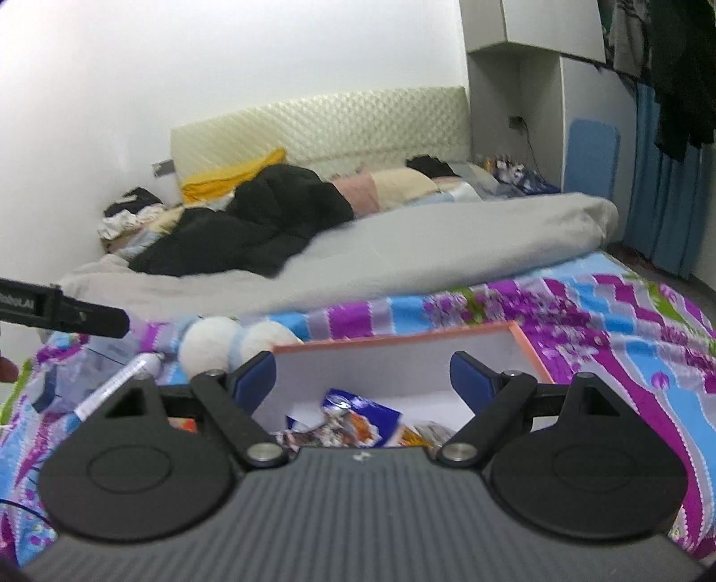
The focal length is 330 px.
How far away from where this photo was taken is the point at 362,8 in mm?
1534

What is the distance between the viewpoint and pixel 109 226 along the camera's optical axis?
58.41 inches

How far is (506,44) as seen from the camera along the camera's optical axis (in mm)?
1283

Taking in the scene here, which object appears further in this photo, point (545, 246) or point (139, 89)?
point (139, 89)

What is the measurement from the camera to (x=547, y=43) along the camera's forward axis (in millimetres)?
1223

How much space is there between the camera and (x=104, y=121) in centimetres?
149.6

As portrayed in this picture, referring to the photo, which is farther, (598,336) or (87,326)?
(598,336)

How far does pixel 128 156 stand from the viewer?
172.7cm

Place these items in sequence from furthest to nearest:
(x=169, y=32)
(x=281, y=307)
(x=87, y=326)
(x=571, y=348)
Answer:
(x=169, y=32)
(x=281, y=307)
(x=571, y=348)
(x=87, y=326)

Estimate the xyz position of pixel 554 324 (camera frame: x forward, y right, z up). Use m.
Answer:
(0.534, 0.351, -0.087)

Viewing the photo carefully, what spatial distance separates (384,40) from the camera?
1639 mm

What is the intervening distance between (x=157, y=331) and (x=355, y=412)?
459 mm

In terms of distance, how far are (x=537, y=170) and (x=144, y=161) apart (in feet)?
8.416

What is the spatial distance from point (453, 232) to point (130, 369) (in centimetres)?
80.5

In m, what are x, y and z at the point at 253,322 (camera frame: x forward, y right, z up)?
(0.609, -0.210, -0.086)

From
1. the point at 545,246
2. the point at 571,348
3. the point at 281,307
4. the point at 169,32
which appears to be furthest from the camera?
the point at 169,32

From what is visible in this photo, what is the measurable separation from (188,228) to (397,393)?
0.705 m

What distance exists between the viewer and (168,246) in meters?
0.800

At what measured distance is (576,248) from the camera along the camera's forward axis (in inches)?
30.75

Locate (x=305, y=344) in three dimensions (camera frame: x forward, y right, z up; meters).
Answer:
(0.435, -0.077, -0.090)

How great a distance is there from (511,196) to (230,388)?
1.245 m

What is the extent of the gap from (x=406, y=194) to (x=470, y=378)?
1125 mm

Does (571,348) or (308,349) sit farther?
(571,348)
